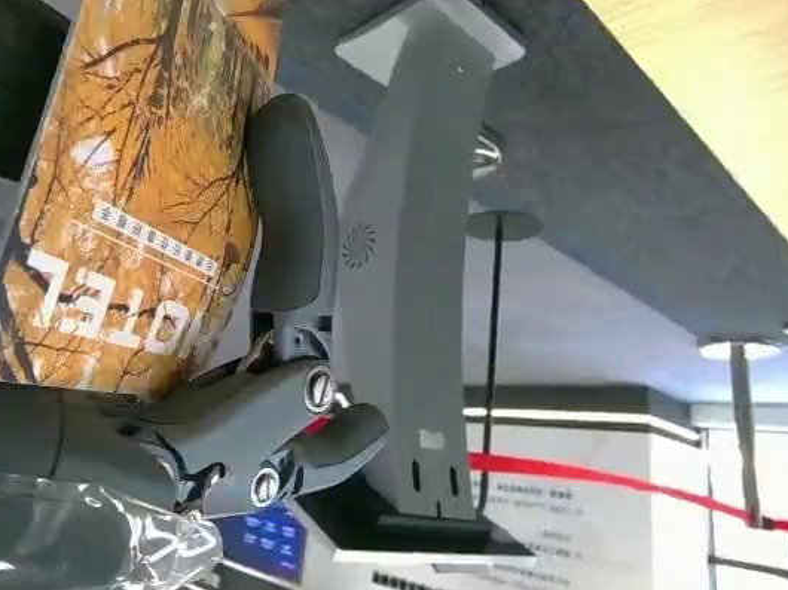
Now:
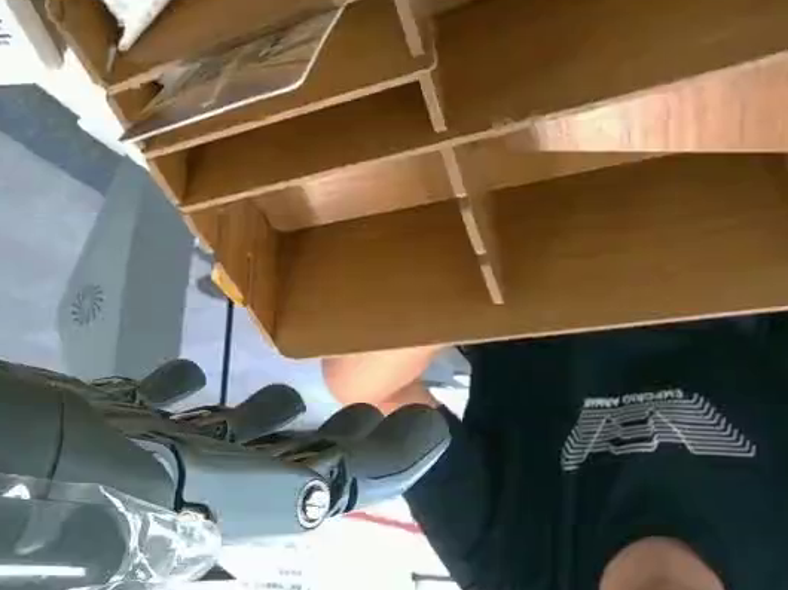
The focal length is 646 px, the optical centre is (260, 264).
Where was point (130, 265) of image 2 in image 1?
[405, 200]
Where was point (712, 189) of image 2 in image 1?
out of view
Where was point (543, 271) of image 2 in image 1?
out of view
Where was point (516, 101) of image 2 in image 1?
out of view
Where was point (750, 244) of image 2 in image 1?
out of view
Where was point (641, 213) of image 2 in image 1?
out of view
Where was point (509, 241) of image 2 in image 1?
out of view
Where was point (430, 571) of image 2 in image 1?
[735, 556]
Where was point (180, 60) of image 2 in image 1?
out of view
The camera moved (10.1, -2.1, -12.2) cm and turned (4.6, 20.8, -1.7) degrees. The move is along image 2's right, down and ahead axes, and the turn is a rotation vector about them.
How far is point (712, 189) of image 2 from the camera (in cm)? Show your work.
Same point in image 1: out of view, so can't triangulate
Depth ≈ 22.7 cm
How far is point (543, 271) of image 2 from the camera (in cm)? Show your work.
Same point in image 1: out of view, so can't triangulate
Depth ≈ 24.2 cm
